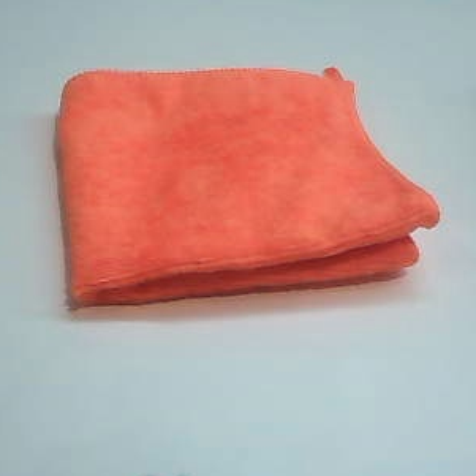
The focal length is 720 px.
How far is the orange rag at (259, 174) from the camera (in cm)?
32.6
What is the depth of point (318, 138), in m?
0.35
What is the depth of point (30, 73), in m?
0.42
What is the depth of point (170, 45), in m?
0.46
